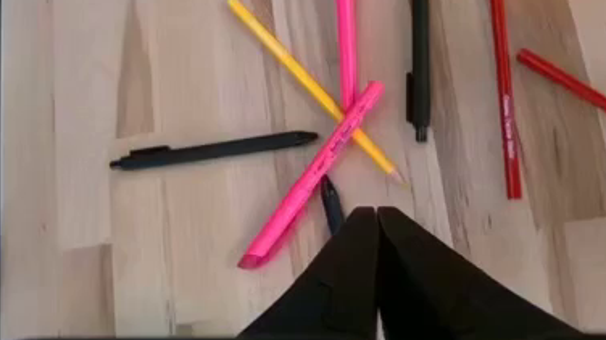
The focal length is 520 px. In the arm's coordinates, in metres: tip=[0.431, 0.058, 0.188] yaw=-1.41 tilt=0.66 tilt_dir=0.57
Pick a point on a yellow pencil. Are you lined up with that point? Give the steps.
Yellow pencil: pixel (310, 87)
Where the gripper would land if it went straight down: (454, 249)
Offset right in the image ≈ -0.082 m
Offset up in the image ≈ 0.099 m
Image right, in the arm's axes = (cos(yaw), sin(yaw)) = (cos(-1.41), sin(-1.41)) = (0.160, -0.987)
Image up, in the arm's axes = (-sin(yaw), cos(yaw)) = (0.987, 0.160)
Move = offset right · image right + offset up · image up = -0.082 · (0.160, -0.987) + 0.099 · (0.987, 0.160) = (0.085, 0.097) m
Goal = tip + move = (0.431, 0.058) + (0.085, 0.097) = (0.516, 0.155) m
Distance to move = √(0.085² + 0.097²) = 0.129 m
Lined up (within 0.02 m)? 0.129 ≥ 0.02, so no
